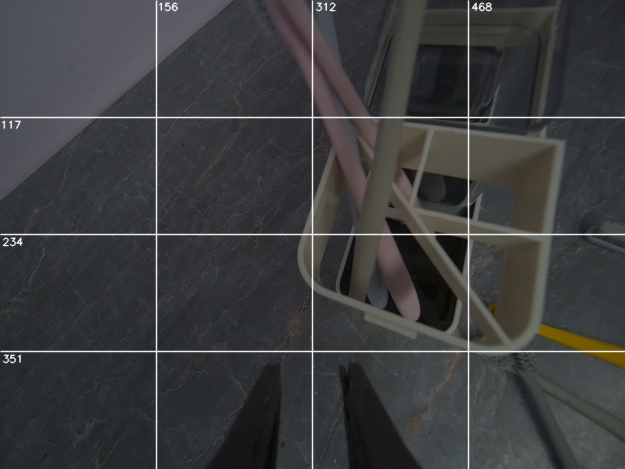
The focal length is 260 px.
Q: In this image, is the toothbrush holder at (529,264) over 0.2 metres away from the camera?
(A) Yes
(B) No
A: (B)
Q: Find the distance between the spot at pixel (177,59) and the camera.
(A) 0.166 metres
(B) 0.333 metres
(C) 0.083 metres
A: (B)
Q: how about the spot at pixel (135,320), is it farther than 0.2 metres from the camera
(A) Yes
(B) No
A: (A)
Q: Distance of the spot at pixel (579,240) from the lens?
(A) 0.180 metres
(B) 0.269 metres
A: (A)
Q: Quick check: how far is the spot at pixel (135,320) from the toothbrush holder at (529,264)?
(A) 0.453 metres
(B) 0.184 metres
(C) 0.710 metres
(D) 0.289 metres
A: (D)
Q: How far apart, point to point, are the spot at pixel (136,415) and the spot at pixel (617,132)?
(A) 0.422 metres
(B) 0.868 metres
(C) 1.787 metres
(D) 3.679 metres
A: (A)
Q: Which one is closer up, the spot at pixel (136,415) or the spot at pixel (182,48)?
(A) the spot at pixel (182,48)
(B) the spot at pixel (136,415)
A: (B)
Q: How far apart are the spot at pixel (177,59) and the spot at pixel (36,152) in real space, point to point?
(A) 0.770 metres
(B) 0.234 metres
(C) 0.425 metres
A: (B)
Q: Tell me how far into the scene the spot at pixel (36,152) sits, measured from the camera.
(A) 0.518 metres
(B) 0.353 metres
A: (B)
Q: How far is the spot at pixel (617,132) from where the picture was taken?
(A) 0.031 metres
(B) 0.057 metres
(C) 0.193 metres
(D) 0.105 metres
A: (C)
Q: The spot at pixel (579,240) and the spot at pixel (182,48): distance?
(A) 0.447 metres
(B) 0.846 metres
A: (A)
